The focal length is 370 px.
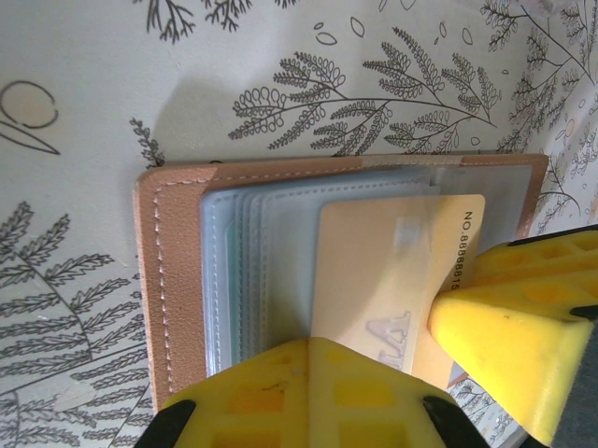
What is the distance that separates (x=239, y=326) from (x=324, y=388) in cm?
2.5

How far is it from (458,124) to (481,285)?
5.5 cm

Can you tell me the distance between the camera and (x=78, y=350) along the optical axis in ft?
0.240

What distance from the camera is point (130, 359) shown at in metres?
0.081

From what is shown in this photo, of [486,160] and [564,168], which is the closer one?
[486,160]

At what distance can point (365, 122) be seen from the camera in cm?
10.1

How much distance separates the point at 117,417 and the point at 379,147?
0.097 meters

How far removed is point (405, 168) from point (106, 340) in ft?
0.290

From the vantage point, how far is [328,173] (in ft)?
0.300

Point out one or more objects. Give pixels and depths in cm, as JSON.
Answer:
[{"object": "tan card", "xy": [375, 271], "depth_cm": 10.0}]

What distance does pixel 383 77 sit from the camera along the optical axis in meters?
0.099

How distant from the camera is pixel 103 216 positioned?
69mm

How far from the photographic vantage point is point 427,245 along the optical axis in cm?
10.7

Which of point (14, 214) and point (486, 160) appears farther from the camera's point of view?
point (486, 160)

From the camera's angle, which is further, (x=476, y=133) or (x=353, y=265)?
(x=476, y=133)

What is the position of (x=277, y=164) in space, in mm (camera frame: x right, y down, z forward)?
(-5, -14, 82)

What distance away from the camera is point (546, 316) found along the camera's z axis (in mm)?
85

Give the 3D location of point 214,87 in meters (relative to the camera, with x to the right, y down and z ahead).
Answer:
(-0.018, -0.028, 0.074)
